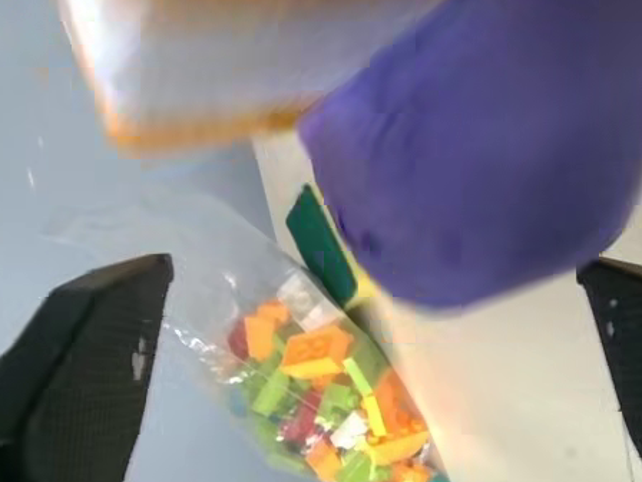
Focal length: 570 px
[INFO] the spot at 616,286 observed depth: 9.1 cm.
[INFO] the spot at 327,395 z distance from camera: 42.9 cm.
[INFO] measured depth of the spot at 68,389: 6.4 cm.
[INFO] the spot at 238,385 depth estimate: 45.6 cm.
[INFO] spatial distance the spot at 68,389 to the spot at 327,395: 38.0 cm.
